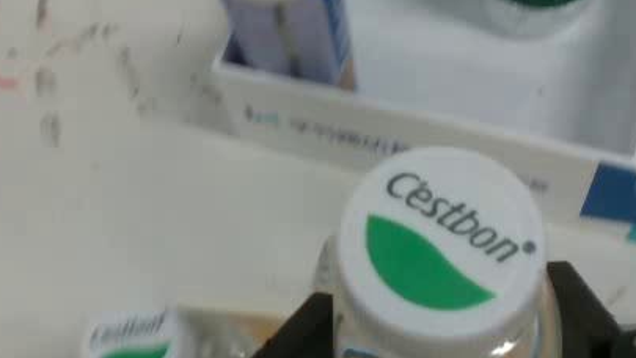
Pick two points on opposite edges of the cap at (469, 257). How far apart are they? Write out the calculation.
Actual size ≈ 3.4 cm
Endpoints: (336, 257), (545, 257)
Size in the image = 545 - 336 = 209 px
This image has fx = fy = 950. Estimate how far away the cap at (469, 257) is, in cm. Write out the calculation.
Depth = focal length · actual size / size in the image = 950 · 3.4 / 209 = 15.5 cm
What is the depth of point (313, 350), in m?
0.166
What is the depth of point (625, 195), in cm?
41.9
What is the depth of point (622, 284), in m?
0.453
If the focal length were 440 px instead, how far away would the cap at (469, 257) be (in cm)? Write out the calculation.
Depth = focal length · actual size / size in the image = 440 · 3.4 / 209 = 7.2 cm
